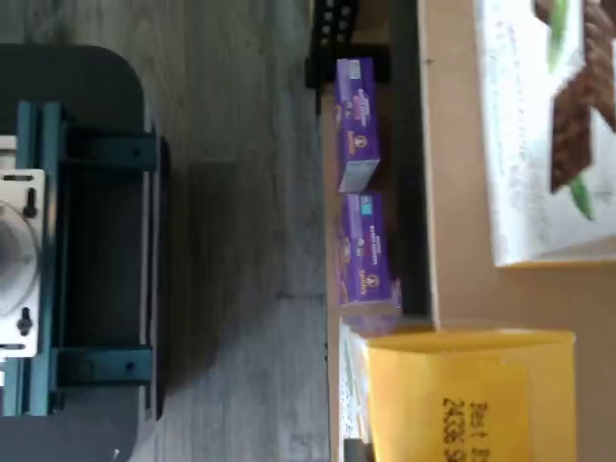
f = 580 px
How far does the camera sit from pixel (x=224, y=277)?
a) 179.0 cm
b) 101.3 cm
b
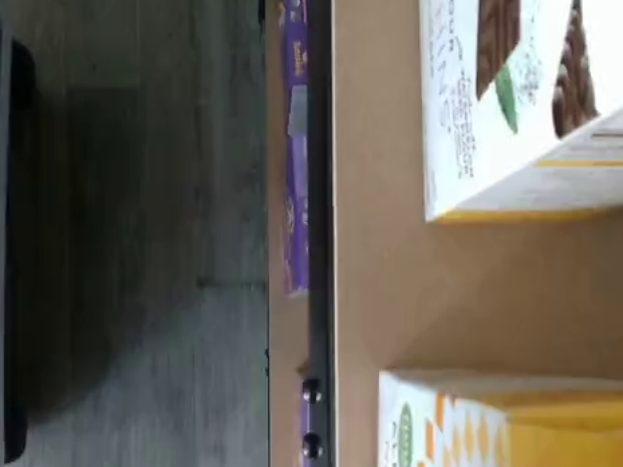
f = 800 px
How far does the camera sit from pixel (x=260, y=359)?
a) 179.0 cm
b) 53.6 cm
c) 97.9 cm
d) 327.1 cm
c
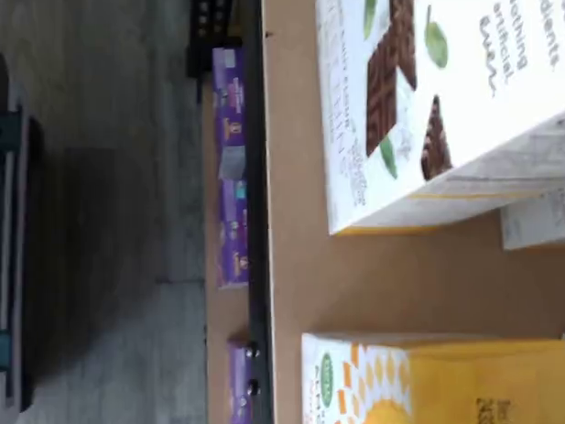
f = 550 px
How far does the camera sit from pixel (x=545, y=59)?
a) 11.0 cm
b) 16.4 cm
a
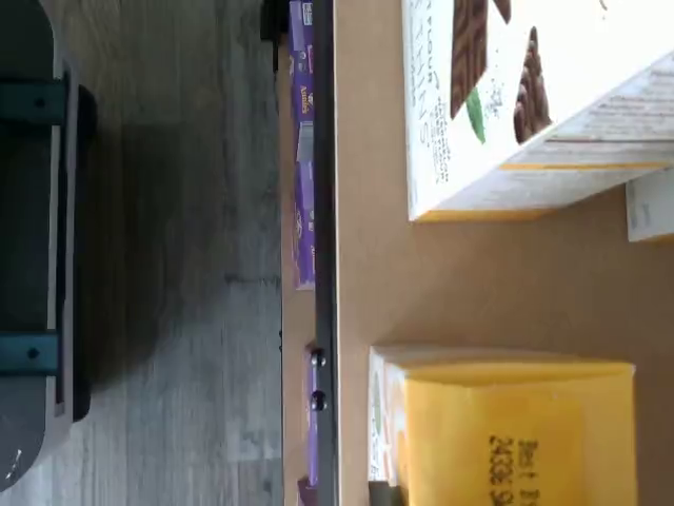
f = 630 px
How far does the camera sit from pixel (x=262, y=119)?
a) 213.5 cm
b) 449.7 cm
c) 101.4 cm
c
